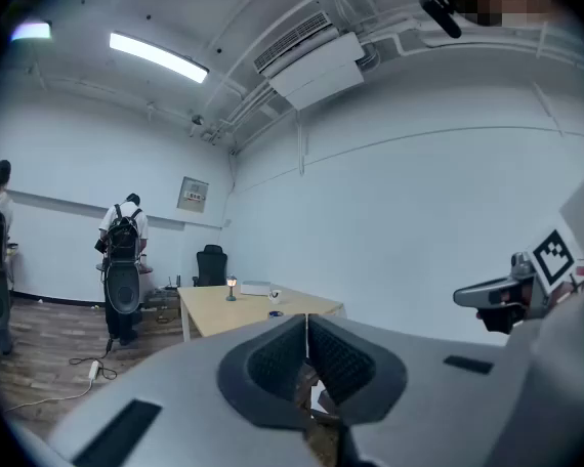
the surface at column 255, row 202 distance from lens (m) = 2.28
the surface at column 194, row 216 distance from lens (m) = 2.46
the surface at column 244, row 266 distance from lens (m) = 2.27
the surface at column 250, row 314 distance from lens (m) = 0.86
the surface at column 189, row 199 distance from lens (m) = 2.39
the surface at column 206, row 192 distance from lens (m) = 2.61
